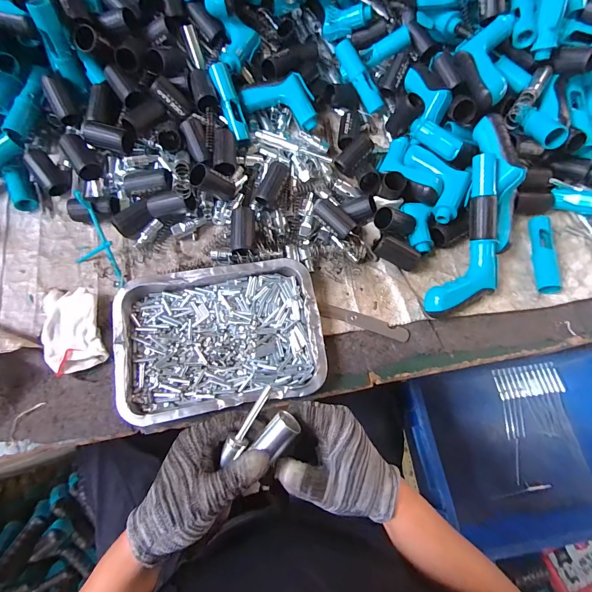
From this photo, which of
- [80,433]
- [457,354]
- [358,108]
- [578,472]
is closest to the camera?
[80,433]

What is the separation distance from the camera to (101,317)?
18.25 inches

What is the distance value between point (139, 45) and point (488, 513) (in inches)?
37.97

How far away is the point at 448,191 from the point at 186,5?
0.502m

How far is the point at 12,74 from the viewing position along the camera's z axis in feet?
1.700

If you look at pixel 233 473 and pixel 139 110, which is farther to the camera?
pixel 139 110

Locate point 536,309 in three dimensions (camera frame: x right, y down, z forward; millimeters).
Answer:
(351, 20, 496)

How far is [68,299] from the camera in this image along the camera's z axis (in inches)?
17.69

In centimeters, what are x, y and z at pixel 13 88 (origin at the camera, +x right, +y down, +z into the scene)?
(-44.1, -32.4, 53.0)

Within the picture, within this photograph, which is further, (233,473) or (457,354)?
(457,354)

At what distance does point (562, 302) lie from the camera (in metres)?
0.499

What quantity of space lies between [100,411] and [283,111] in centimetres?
54.5

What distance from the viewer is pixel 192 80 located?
529mm

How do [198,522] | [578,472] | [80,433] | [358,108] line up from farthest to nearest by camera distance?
[578,472]
[358,108]
[80,433]
[198,522]

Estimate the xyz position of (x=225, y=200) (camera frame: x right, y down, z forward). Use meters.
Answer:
(-0.108, -0.145, 0.517)

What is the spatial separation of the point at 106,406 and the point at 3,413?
0.115 meters

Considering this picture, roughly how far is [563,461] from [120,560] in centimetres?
83.6

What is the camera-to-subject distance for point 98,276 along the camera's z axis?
48.4cm

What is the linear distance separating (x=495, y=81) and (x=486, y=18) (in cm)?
11.4

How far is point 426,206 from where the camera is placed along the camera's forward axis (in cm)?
52.0

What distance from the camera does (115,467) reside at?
1.727ft

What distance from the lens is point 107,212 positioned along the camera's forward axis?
1.650 feet

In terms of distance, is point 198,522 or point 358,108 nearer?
point 198,522
